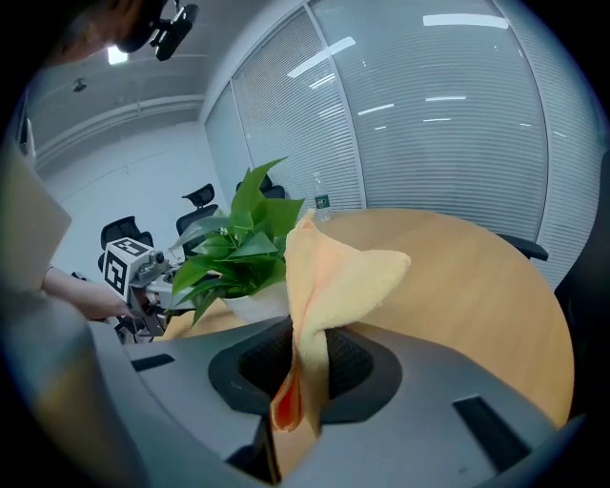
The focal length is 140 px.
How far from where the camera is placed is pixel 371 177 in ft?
2.52

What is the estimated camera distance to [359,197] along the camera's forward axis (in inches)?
34.23

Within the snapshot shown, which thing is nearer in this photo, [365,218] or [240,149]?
[365,218]

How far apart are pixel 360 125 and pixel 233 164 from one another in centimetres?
159.0

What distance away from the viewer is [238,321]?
0.775 feet

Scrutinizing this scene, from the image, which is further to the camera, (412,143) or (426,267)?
(412,143)

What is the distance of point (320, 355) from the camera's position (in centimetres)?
8.0

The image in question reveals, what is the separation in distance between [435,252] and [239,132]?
6.172ft

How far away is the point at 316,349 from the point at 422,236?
1.404ft

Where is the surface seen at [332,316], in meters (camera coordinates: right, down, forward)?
(0.015, 0.043, 0.080)

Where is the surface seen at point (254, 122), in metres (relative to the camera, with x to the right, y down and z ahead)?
(-0.511, -1.158, 1.090)

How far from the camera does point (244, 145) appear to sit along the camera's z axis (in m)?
1.30

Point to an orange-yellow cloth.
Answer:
[329, 276]

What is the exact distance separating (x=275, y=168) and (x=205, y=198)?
71.5cm

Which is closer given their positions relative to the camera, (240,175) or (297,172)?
(297,172)

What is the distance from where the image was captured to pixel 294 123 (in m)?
0.88

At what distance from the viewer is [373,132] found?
2.088 ft

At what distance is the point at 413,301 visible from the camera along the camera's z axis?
19.1 cm
